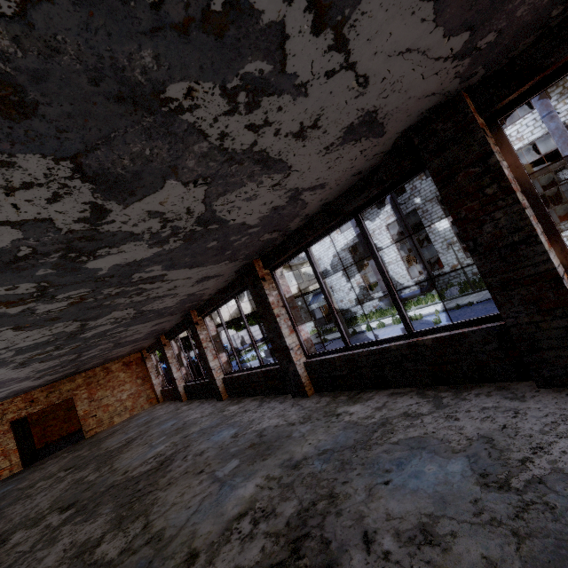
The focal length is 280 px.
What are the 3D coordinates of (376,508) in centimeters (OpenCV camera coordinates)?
(77, 186, 235)

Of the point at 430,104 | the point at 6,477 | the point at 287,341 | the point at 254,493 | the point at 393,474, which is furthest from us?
the point at 6,477

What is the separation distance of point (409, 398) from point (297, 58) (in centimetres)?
417

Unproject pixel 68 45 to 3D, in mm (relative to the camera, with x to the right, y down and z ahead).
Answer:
(-947, -1049, 1250)

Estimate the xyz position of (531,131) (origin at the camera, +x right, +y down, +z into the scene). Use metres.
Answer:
(14.54, -8.95, 16.70)

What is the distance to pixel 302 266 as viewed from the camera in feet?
97.3

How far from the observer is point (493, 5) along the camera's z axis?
2.02 m

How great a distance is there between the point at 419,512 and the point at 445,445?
848 millimetres

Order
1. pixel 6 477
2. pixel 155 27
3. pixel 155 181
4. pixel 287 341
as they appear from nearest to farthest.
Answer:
1. pixel 155 27
2. pixel 155 181
3. pixel 287 341
4. pixel 6 477

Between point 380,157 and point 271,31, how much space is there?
8.55 feet

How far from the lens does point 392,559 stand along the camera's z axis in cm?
188

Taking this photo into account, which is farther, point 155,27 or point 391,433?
point 391,433

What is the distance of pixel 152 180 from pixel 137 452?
25.6ft

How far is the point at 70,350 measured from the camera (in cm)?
791

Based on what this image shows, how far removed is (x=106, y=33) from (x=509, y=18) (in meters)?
2.88

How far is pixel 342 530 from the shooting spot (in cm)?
228

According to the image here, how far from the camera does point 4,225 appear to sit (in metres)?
2.17

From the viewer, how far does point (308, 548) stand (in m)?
2.25

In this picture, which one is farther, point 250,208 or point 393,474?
point 250,208

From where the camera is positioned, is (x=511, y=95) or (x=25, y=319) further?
(x=25, y=319)

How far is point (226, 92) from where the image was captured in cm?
182

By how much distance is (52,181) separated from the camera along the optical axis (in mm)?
1942

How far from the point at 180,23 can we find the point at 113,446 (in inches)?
459
